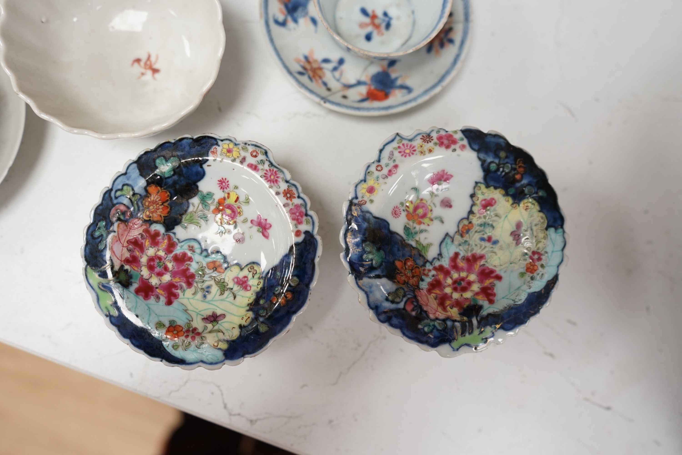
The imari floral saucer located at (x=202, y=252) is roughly 120mm across.
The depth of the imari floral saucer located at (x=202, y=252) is 245mm.
